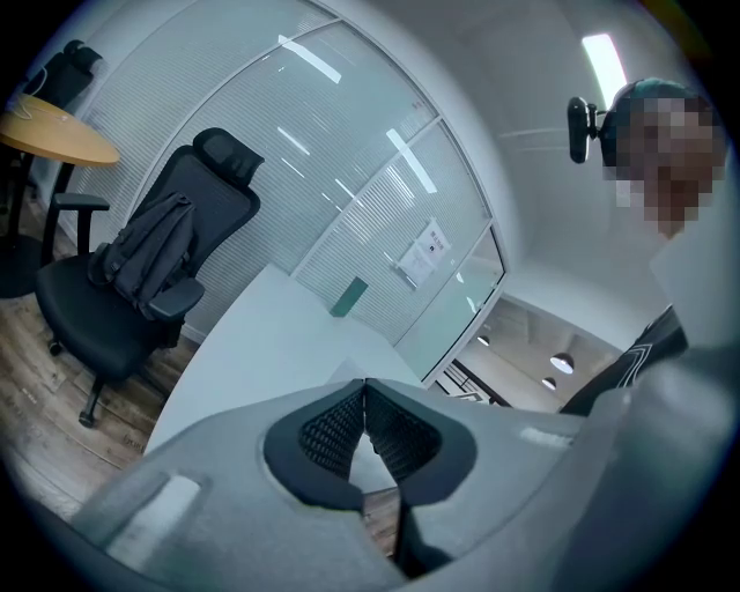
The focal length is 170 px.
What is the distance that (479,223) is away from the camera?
4.936 ft

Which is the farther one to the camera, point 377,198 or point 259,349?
point 377,198

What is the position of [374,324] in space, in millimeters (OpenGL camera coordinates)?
(50, -252, -1400)

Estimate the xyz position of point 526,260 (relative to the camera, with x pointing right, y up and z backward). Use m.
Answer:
(2.413, 0.496, -2.090)

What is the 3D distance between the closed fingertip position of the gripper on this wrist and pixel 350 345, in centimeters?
69.1

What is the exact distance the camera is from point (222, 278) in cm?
85.8

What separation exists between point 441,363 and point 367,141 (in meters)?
2.40

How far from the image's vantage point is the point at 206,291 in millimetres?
833

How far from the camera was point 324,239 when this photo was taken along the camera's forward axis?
3.345 feet

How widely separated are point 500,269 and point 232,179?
2.79 m

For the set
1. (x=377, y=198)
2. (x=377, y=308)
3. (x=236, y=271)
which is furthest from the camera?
(x=377, y=308)

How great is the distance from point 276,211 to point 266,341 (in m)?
0.81

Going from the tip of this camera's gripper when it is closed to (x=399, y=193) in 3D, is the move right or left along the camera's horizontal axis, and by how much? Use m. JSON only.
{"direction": "right", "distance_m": 0.210}

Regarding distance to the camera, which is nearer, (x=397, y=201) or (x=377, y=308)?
(x=397, y=201)

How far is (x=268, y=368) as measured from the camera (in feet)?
1.03

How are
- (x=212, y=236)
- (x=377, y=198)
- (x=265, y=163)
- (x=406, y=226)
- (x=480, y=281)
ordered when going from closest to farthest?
(x=212, y=236)
(x=265, y=163)
(x=377, y=198)
(x=406, y=226)
(x=480, y=281)

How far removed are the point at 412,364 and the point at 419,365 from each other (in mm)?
133

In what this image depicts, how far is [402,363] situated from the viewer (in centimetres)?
107.0

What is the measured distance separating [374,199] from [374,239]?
0.27m

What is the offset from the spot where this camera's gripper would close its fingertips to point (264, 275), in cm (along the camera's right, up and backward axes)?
(-47.5, 13.3, -60.8)

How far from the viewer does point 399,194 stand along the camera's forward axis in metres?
1.10

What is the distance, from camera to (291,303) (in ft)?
2.28

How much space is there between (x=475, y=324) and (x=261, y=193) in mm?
2574

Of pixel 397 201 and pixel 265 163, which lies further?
pixel 397 201

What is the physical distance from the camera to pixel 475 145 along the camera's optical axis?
3.877 feet

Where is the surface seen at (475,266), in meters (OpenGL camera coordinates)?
(1.194, 0.297, -1.741)

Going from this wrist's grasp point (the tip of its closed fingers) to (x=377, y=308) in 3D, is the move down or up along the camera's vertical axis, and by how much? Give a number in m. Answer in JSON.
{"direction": "down", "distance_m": 0.063}
